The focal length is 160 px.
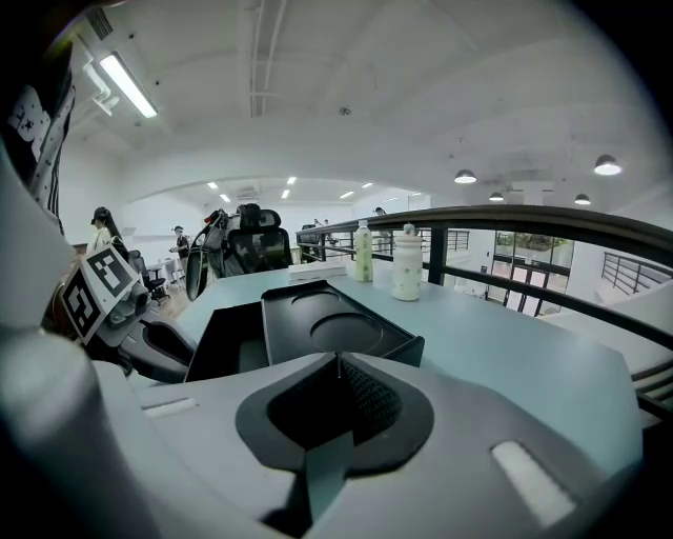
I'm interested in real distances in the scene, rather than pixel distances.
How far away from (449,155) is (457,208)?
185.78 inches

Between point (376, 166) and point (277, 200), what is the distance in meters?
2.987

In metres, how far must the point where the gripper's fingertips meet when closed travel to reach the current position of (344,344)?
0.054

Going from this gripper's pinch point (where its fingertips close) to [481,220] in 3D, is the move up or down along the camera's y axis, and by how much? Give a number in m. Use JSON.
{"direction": "up", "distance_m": 0.226}

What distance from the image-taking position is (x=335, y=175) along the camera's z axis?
3.049 m

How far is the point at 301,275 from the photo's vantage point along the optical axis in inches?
25.82

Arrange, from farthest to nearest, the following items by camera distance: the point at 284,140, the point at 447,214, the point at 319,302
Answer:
the point at 284,140
the point at 447,214
the point at 319,302

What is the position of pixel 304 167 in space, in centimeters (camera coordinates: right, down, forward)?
(-64.6, -210.4, 279.7)

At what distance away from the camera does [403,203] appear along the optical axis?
207.79 inches

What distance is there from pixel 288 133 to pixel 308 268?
322.8 centimetres

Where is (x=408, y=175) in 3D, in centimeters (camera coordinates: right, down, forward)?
(181.7, -249.3, 346.3)

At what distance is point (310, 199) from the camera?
184.25 inches

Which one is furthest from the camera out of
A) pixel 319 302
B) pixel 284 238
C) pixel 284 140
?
pixel 284 140

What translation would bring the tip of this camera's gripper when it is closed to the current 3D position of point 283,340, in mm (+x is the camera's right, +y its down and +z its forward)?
(-49, 17, 47)

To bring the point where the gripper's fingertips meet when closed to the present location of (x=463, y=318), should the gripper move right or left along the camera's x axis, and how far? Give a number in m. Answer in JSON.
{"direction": "right", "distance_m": 0.279}

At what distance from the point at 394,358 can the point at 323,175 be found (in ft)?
11.693

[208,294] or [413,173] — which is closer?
[208,294]

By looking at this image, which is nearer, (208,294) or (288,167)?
(208,294)

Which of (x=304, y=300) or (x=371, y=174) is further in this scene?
(x=371, y=174)

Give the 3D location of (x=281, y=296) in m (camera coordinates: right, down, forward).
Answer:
(-0.105, 0.043, 0.290)

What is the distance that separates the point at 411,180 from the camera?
356.2 centimetres

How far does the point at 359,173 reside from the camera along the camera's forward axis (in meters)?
3.150

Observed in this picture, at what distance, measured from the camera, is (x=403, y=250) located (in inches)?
14.91

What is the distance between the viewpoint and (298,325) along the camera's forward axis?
0.617 feet

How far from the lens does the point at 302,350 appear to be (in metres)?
0.142

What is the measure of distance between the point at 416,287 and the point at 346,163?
3.509 metres

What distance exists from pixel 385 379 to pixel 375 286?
0.461 meters
